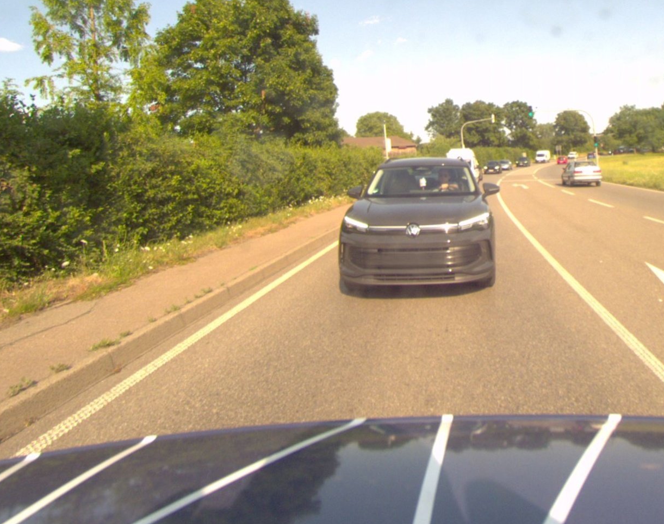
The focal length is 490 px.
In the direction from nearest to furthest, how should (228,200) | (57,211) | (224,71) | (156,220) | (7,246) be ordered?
1. (7,246)
2. (57,211)
3. (156,220)
4. (228,200)
5. (224,71)

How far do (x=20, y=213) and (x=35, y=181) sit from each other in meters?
0.53

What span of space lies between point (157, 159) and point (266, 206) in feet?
18.1

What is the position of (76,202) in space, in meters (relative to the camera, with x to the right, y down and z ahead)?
(-3.41, -0.92, 7.89)

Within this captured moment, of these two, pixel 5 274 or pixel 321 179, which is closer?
pixel 5 274

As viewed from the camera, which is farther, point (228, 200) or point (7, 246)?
point (228, 200)

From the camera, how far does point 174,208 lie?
9.66 metres

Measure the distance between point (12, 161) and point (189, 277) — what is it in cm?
258

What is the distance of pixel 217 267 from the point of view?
28.2ft

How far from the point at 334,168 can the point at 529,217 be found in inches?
381

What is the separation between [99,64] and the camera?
598 inches

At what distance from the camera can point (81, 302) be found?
22.4 feet

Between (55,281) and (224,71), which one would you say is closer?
(55,281)

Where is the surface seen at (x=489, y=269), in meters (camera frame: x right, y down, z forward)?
(1.83, 0.10, 5.57)

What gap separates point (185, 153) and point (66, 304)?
5.04 m

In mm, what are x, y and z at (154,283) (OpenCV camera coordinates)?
(-2301, 215, 7740)

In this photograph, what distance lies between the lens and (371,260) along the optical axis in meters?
5.29

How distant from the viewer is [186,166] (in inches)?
424

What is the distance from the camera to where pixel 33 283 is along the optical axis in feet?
24.5

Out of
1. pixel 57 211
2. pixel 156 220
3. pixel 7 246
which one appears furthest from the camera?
pixel 156 220

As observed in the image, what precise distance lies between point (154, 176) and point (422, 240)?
19.2ft

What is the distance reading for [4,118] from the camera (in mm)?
6969

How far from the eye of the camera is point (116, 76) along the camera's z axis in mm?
16025
